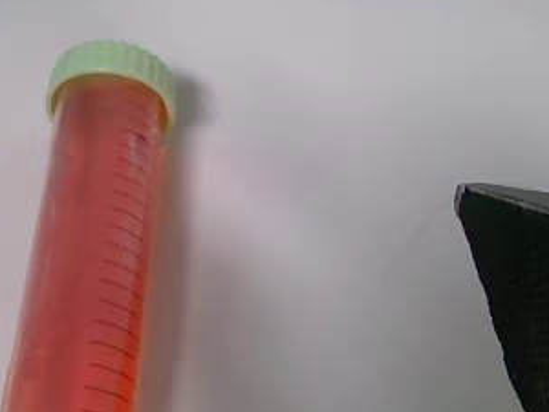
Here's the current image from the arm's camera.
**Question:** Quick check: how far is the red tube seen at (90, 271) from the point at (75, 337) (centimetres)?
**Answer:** Approx. 1.6 cm.

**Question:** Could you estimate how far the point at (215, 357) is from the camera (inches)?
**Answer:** Approx. 6.5 in.

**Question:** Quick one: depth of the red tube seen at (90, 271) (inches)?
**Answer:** Approx. 6.3 in.

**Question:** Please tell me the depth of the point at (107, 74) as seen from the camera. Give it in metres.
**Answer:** Approx. 0.183 m.

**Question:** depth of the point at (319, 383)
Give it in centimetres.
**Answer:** Approx. 16.2 cm.

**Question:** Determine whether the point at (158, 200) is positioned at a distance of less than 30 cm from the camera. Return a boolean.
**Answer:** True

